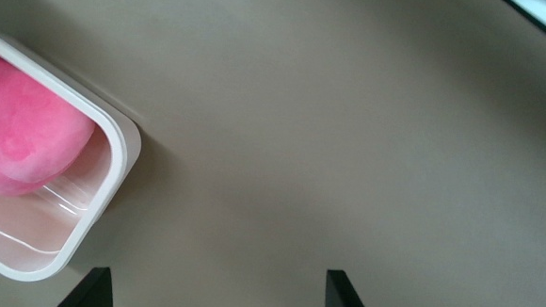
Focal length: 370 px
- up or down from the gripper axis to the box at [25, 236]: Down.
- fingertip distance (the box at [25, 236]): 43.7 cm.
